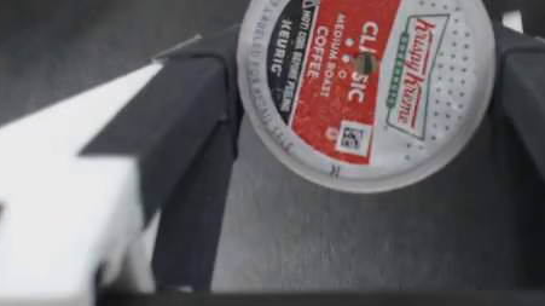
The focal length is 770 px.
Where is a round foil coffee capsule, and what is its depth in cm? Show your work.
Pixel: (367, 44)
Opposite edges: (238, 62), (494, 62)
Size in pixels = 494 − 238 = 256 px
Actual size ≈ 3.8 cm
Distance = focal length × actual size ÷ size in pixels = 770 × 3.8 ÷ 256 = 11.4 cm
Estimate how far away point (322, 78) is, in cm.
11.3
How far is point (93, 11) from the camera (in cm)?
43.3
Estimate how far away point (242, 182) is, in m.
0.353
